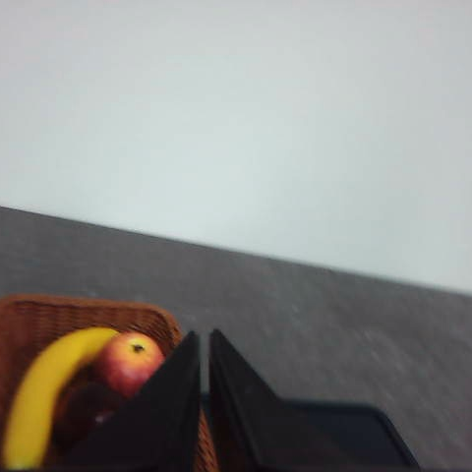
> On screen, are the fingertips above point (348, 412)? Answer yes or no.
Yes.
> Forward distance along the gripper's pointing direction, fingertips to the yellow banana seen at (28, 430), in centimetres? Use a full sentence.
For the fingertips to be even with the yellow banana seen at (28, 430), the arm must advance 17.4cm.
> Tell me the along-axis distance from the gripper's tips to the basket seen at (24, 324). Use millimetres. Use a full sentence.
To be level with the basket seen at (24, 324), the gripper must still advance 299mm.
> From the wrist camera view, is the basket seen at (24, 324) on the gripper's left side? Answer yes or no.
Yes.
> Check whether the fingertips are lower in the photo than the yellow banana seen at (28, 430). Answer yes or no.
No.
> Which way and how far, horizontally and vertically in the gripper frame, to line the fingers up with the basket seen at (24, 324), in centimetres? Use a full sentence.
To line the gripper up with the basket seen at (24, 324) in its own frame, it should move 18.9cm to the left and 17.7cm down.
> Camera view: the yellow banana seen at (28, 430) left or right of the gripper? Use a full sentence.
Relative to the end effector, the yellow banana seen at (28, 430) falls on the left.
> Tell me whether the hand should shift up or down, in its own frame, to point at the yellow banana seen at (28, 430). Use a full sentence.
In the tool frame, the vertical direction toward the yellow banana seen at (28, 430) is down.
